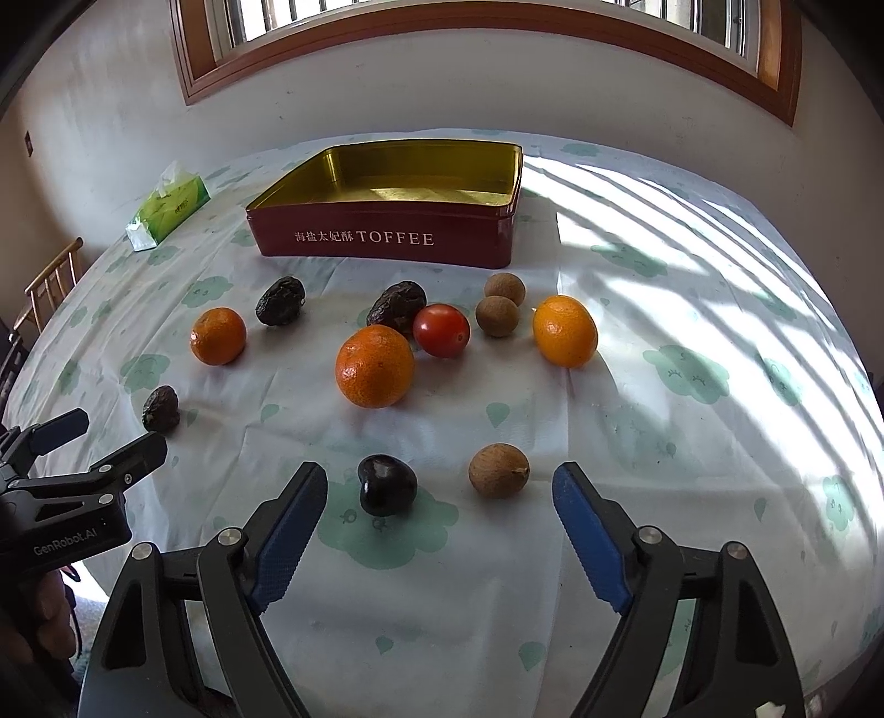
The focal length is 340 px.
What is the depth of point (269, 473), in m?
0.157
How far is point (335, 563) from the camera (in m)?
0.131
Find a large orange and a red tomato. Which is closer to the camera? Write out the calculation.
Large orange: pixel (375, 362), depth ≈ 15.3 cm
Red tomato: pixel (440, 327), depth ≈ 17.6 cm
Depths: 15.3 < 17.6
Closer to the camera: large orange
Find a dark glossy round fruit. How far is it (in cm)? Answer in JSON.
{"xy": [388, 492], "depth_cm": 13.2}
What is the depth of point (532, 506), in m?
0.141
